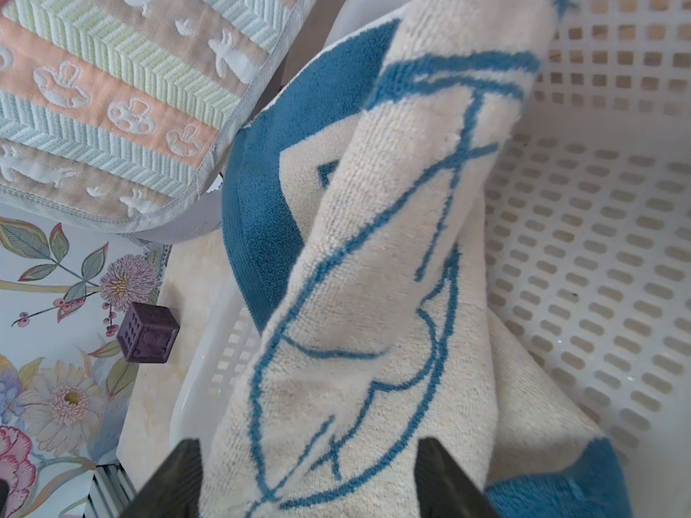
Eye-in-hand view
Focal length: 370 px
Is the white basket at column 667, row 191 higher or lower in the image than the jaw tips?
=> higher
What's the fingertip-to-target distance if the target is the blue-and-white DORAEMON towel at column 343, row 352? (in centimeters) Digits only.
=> 4.5
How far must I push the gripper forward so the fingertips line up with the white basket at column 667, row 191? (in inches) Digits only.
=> 4.8
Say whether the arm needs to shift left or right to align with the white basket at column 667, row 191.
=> right
